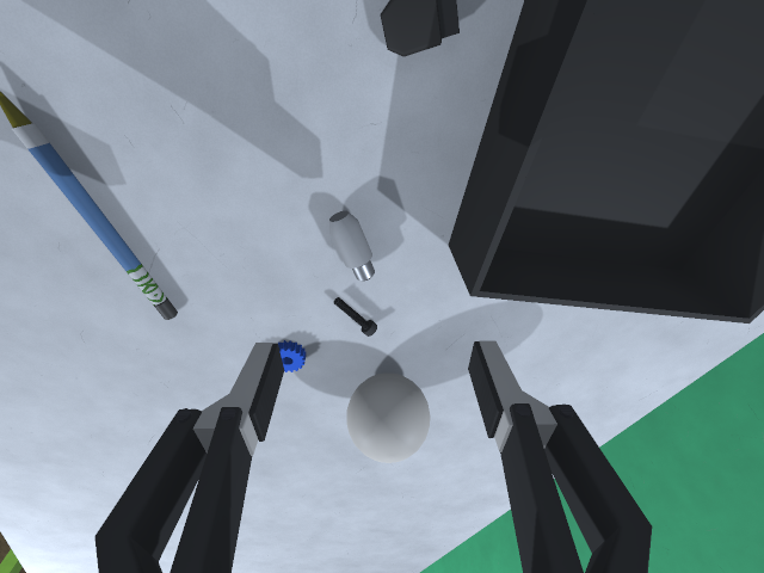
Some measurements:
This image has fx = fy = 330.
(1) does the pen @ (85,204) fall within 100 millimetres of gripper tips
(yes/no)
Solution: no
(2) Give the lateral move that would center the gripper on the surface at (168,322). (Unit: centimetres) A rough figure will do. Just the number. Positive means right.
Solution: -15
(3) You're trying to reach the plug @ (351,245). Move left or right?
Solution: left
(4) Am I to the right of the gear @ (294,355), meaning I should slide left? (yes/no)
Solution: yes
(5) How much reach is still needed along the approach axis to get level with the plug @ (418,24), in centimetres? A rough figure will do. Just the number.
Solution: 7
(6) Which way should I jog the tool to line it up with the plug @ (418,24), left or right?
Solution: right
